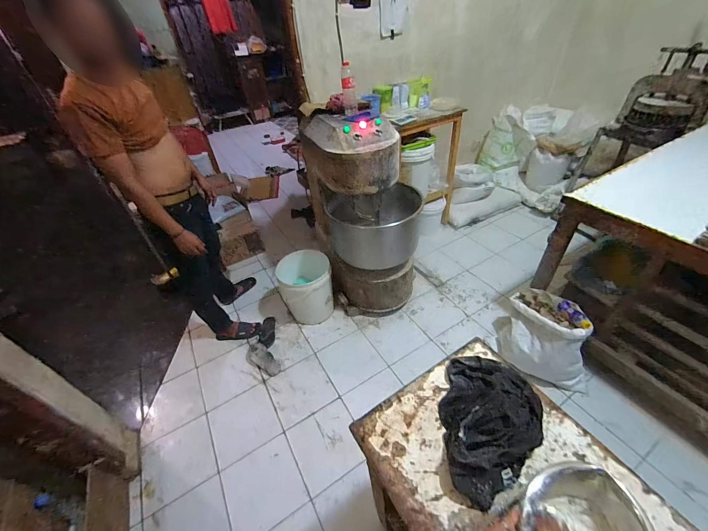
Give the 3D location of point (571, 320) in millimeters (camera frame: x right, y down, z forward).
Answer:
(943, 238, 1296)

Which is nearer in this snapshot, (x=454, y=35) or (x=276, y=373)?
(x=276, y=373)

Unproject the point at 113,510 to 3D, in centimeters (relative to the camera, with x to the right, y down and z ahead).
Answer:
(-85.0, 86.7, 105.4)

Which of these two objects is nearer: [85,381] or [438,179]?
[85,381]

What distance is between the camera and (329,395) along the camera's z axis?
4.794ft

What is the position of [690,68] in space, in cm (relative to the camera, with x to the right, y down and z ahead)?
(179.8, -105.2, 159.4)

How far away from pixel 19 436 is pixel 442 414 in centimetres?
132.9

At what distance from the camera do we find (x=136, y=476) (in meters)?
1.24

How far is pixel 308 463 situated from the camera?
125.8 centimetres

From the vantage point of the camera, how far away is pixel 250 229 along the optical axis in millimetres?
2334

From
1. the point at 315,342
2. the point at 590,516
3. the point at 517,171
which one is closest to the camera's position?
the point at 590,516

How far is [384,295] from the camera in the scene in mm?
1683

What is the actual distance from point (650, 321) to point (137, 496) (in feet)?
7.14

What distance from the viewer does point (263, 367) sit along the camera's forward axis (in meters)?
1.59

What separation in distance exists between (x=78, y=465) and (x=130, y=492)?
229 mm

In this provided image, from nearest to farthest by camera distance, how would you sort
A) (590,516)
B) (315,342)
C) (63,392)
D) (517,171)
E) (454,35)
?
(590,516) < (63,392) < (315,342) < (454,35) < (517,171)

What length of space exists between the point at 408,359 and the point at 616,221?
3.479ft

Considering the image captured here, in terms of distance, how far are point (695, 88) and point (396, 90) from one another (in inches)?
61.68

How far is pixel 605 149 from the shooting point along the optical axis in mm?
2043

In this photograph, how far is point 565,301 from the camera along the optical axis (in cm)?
134.9

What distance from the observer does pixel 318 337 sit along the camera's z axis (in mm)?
1720

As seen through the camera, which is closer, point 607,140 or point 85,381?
point 85,381

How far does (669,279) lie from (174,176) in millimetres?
1955
